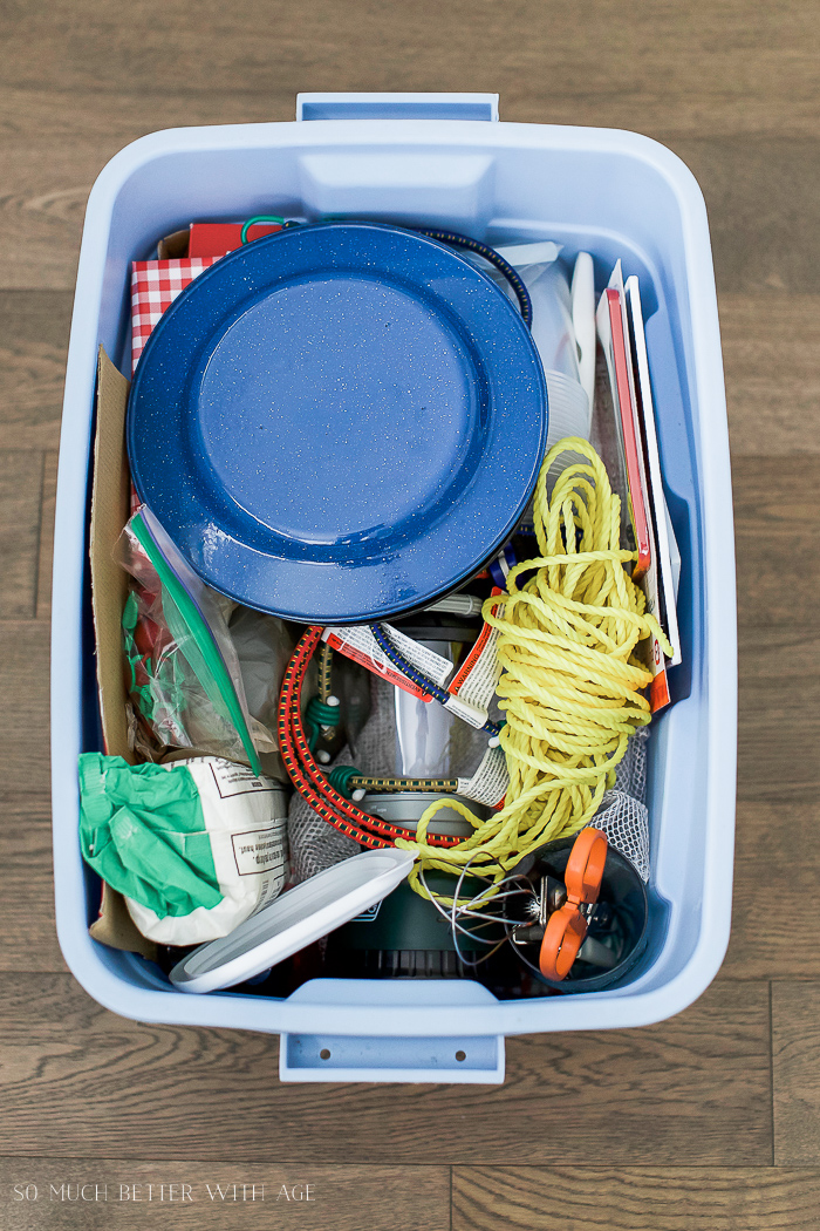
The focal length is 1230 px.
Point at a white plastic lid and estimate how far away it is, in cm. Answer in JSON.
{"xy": [293, 920], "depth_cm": 77.4}
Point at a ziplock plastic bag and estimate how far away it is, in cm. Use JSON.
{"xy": [182, 653], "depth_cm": 78.3}
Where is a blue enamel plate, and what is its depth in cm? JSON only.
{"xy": [339, 422], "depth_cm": 76.8}
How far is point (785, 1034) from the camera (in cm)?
102.8
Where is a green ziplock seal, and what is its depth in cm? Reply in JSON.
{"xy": [200, 641], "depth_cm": 75.1}
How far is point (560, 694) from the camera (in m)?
0.772
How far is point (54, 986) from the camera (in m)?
1.025
